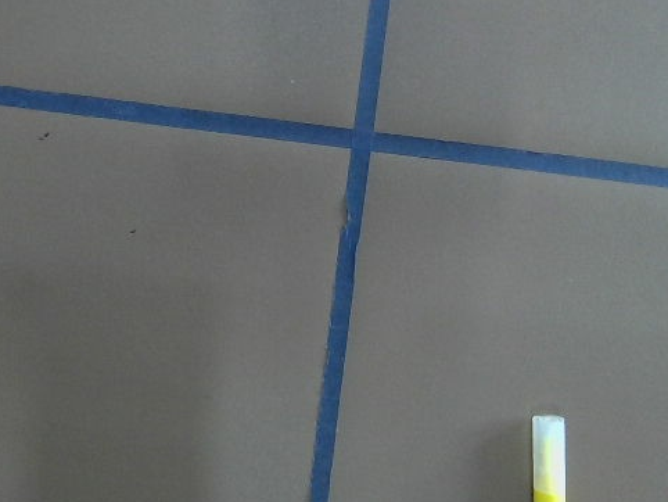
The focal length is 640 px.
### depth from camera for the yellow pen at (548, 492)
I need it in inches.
Around 12.8 inches.

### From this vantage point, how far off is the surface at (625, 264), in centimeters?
33.6 centimeters, roughly.

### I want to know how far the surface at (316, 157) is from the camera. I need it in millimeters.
Roughly 325 millimeters from the viewpoint.

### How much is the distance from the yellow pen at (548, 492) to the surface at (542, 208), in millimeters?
142 millimeters

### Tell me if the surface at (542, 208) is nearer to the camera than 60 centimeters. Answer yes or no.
yes

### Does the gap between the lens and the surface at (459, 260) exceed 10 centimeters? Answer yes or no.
yes

